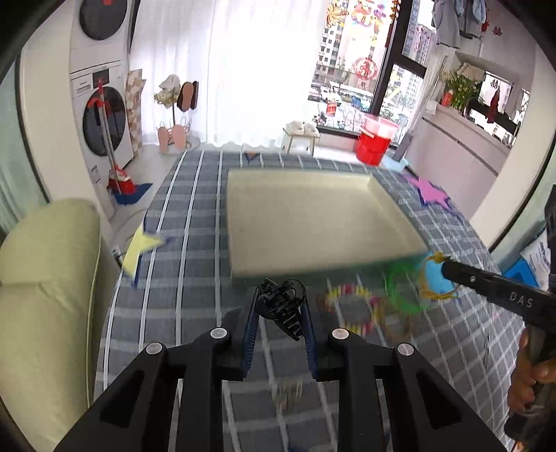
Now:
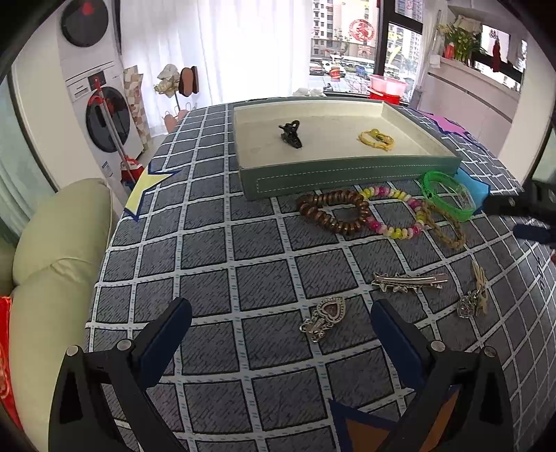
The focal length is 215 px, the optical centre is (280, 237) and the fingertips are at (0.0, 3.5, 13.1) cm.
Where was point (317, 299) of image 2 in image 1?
[283, 378]
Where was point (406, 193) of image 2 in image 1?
[368, 290]
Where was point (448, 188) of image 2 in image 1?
[410, 278]
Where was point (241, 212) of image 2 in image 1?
[229, 298]
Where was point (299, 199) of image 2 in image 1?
[274, 298]
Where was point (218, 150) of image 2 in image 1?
[210, 218]
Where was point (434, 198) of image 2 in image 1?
[393, 295]
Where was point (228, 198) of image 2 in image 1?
[218, 283]
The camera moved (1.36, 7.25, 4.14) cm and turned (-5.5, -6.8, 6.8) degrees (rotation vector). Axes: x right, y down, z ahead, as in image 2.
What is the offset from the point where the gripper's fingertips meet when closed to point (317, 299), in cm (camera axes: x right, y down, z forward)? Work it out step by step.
In image 1: (283, 378)
Lens distortion: too large to triangulate
Depth by eye: about 13.4 cm
Right of the camera: about 2.4 cm
Down from the camera: about 4.0 cm
Offset = (right, down, depth) - fingertips = (2.4, 4.0, 13.4) - (0.0, 3.5, 13.1) = (2.4, 0.5, 0.3) cm
Would the fingertips close on that exact spot? maybe
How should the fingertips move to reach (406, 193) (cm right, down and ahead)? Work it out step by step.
In image 1: (368, 290)
Lens distortion: too large to triangulate
Depth by eye: about 18.8 cm
Right of the camera: about 12.8 cm
Down from the camera: about -4.5 cm
Offset = (right, down, depth) - fingertips = (12.8, -4.5, 18.8) - (0.0, 3.5, 13.1) = (12.8, -8.0, 5.7) cm
Would the fingertips close on that exact spot? no
